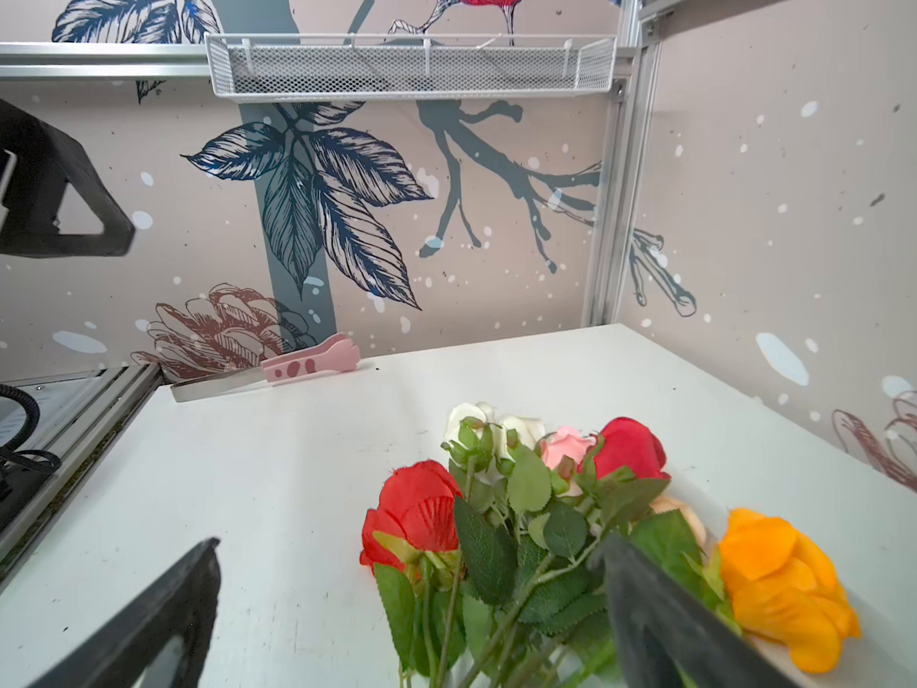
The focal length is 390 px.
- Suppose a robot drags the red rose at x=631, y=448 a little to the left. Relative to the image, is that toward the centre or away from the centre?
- toward the centre
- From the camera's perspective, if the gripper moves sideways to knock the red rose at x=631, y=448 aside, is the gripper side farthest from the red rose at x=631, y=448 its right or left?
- left
